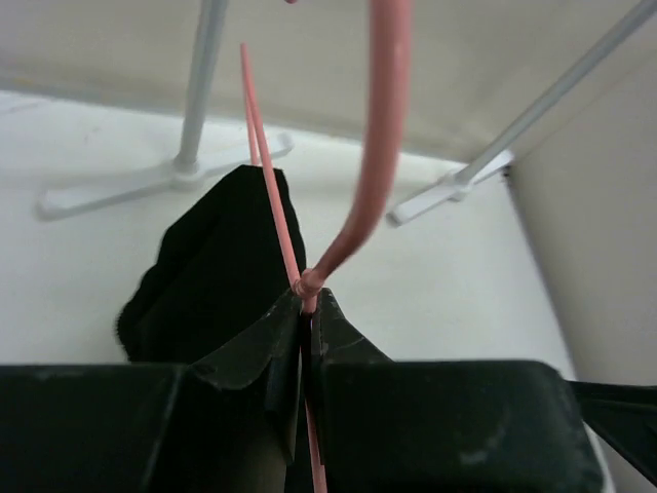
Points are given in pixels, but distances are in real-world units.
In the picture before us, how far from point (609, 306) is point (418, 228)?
0.37 meters

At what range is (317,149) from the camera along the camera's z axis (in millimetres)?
715

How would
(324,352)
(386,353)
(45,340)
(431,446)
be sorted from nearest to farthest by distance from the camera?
(431,446), (324,352), (45,340), (386,353)

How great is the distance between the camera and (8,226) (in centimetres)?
47.7

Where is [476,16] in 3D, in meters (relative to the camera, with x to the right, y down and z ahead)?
(0.206, -0.333, 0.563)

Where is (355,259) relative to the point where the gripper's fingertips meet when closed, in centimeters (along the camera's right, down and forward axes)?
(4.5, -0.5, 49.7)

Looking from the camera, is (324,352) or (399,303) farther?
(399,303)

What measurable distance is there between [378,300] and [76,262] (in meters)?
0.42

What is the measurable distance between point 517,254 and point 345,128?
422mm

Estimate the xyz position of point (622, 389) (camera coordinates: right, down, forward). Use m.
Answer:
(0.216, 0.102, 0.294)

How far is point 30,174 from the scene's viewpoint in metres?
0.51

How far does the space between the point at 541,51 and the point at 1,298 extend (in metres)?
0.81

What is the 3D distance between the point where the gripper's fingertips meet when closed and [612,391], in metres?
0.27

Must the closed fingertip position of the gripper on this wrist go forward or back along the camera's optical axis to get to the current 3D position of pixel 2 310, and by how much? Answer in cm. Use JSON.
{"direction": "forward", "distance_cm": 29.0}

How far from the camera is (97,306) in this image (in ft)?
1.57

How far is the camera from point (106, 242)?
1.679ft

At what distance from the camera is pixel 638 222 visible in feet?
2.23

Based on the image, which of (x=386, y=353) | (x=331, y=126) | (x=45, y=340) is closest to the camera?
(x=45, y=340)

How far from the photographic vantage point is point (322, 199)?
67.2 cm

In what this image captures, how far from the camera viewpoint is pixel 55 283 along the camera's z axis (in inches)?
18.54

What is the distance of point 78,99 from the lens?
58.6 centimetres

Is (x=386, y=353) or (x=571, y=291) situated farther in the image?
(x=571, y=291)

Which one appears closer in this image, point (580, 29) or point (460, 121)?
point (580, 29)

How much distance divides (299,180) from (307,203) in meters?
0.05

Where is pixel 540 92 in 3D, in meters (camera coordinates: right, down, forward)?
(0.376, -0.286, 0.715)

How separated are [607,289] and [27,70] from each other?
0.99 m

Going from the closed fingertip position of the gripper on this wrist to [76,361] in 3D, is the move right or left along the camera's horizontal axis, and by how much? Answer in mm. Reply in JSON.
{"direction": "left", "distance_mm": 280}
